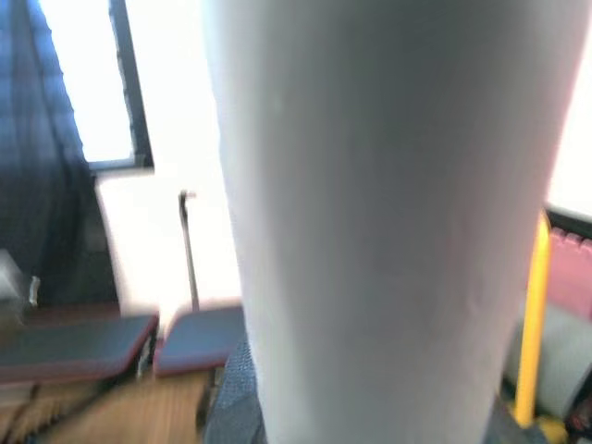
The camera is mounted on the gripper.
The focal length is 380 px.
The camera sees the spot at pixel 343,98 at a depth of 1.6 inches.
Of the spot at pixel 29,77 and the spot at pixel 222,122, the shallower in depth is the spot at pixel 222,122.
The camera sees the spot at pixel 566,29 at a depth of 1.5 inches.
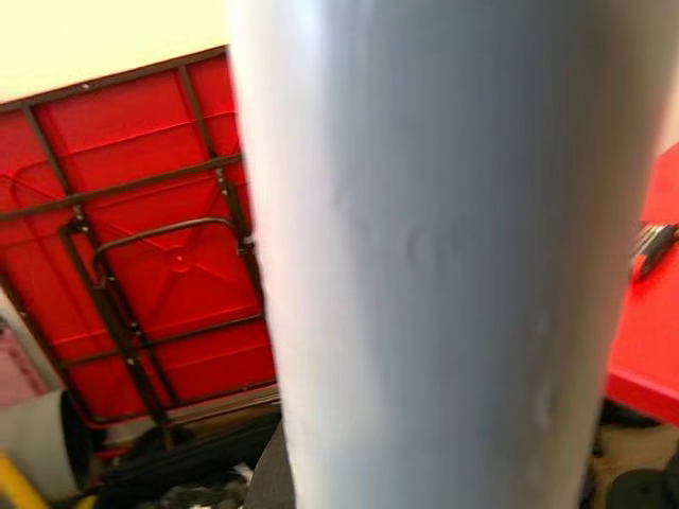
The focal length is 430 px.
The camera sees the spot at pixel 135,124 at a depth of 33.9 inches.
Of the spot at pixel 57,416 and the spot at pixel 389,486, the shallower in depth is the spot at pixel 389,486.
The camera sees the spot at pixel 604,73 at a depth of 1.5 inches.
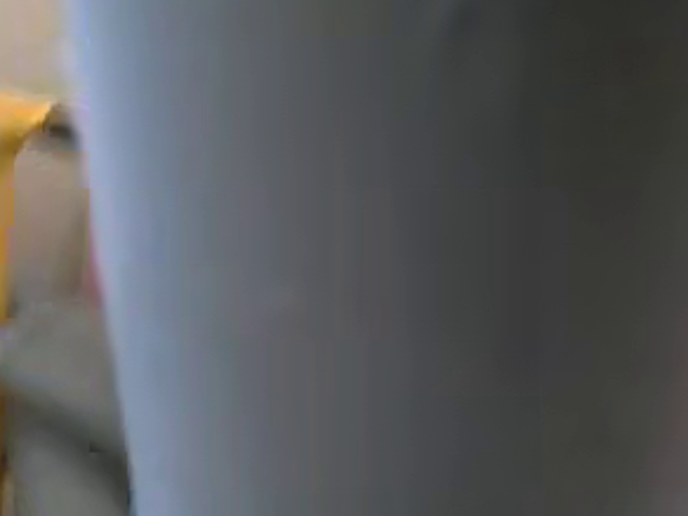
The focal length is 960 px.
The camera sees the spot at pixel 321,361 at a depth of 2.6 inches.
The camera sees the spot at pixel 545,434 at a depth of 2.6 inches.
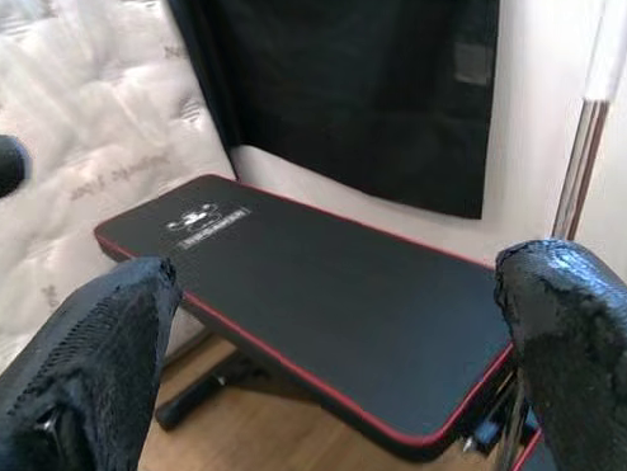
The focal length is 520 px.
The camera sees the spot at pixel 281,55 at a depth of 38.1 inches.
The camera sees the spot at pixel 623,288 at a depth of 3.1 inches.
